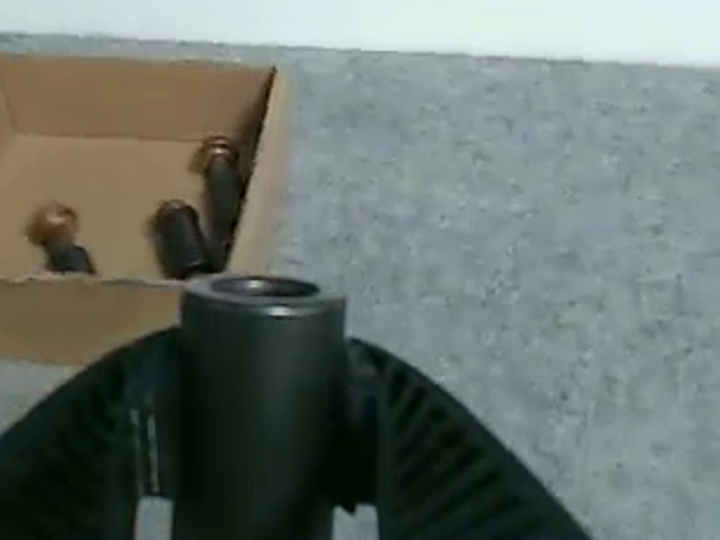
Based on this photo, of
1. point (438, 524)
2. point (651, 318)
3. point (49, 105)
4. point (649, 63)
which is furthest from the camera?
point (649, 63)

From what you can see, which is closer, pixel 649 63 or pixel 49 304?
pixel 49 304

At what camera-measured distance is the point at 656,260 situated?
1.454 ft

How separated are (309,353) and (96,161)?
0.381 metres

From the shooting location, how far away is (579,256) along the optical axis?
44.3 centimetres

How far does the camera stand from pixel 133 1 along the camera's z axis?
581 mm

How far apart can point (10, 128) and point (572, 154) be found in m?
0.270

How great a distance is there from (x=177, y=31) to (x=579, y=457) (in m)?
0.349

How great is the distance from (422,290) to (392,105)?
13.1cm

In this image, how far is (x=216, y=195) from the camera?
17.43 inches

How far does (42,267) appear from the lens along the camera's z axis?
42.4 centimetres

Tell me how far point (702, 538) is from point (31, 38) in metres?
0.424

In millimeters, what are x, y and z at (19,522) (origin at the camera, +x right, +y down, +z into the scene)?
(-30, 22, 93)

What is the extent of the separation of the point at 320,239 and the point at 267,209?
33mm

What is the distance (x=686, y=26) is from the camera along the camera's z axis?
0.558 m

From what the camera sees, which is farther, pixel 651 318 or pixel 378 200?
pixel 378 200

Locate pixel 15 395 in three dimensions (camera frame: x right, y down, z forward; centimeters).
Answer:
(-12.4, 4.5, 37.8)

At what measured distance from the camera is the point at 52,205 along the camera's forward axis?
0.433 metres

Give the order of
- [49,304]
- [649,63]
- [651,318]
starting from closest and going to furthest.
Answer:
[49,304], [651,318], [649,63]

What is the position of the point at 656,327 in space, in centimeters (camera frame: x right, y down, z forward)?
(11.5, 2.2, 41.5)

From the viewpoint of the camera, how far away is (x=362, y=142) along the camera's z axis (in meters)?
0.496

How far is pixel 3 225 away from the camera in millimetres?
442

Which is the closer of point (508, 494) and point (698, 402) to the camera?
point (508, 494)
